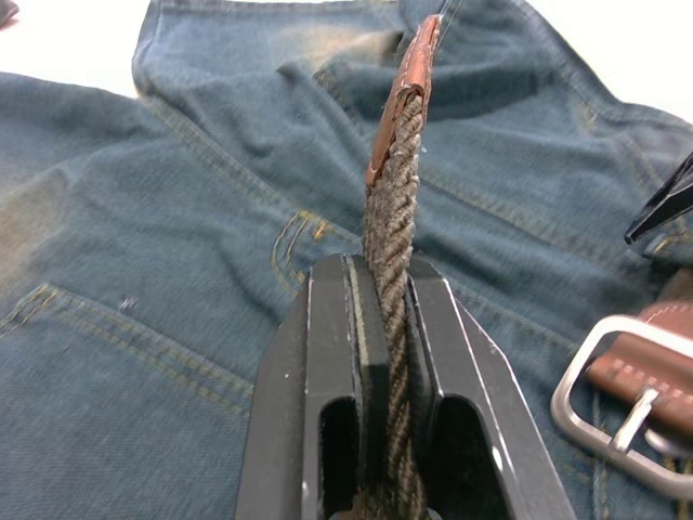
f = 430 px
Q1. How far into the scene is the braided belt located at <394, 217>, counting from the camera? Roughly is fine.
A1. 72mm.

Q2. Relative to the spot at pixel <93, 217>, how far back does the spot at pixel <127, 137> sit? Roughly is fine.
A2. 43mm.

Q3. Which of the spot at pixel <114, 501> and the spot at pixel <408, 437> is at the greater distance from the camera?
A3. The spot at pixel <114, 501>.

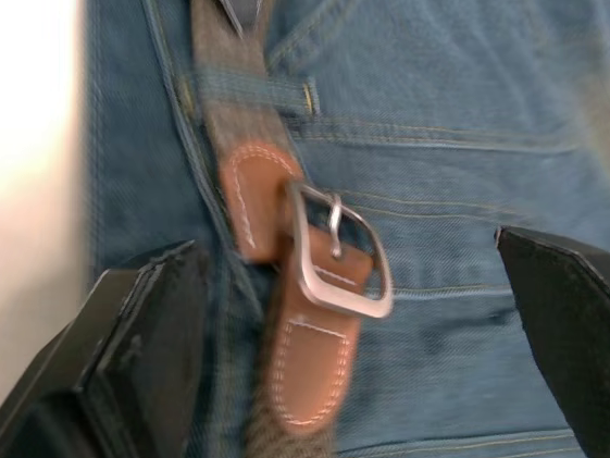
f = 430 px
Q4. How far into the scene is the buckle located at <336, 257>, counting from the camera? Roughly is fine.
A4. 130mm.

Q5. Relative to the spot at pixel <347, 349>, how far back does the spot at pixel <300, 20> sit? Roughly is fine.
A5. 38mm.

Q6. Which of the spot at pixel <507, 124> and the spot at pixel <333, 42> is at the greater distance from the camera?
A6. The spot at pixel <507, 124>.

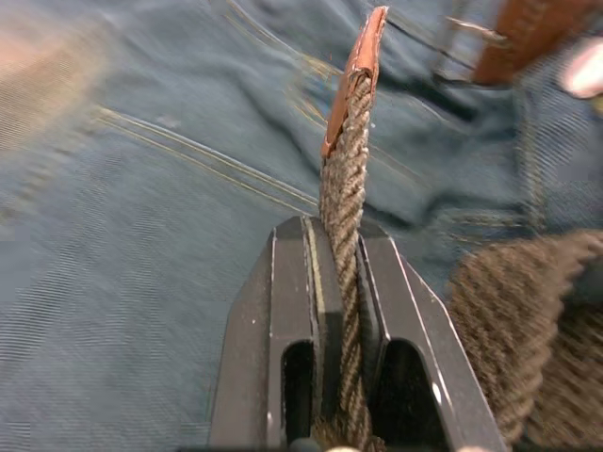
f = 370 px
Q7. How far into the scene is the braided belt located at <343, 179>, counting from the camera? Roughly is fine.
A7. 75mm.

Q8. Relative to the spot at pixel <362, 261>, how far back does the spot at pixel <81, 179> sit? Roughly is fine.
A8. 103mm.

Q9. Which of the spot at pixel <38, 379> and the spot at pixel <336, 264> is at the greater distance from the camera?
A9. The spot at pixel <38, 379>.

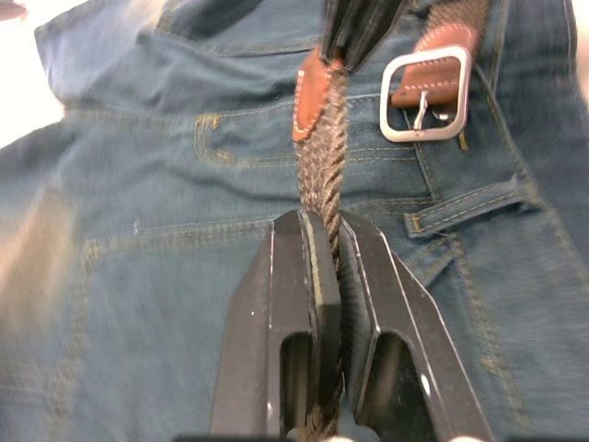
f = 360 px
Q10. How far into the scene is the buckle located at <425, 96>, counting from the camera? Roughly is fine.
A10. 181mm.

Q11. Relative to the braided belt located at <324, 156>, how far back does the spot at pixel <45, 370> sit? Roughly is fine.
A11. 114mm.

Q12. Which of the spot at pixel <137, 351> and the spot at pixel <109, 228> is at the greater distance from the camera?
A12. The spot at pixel <109, 228>.

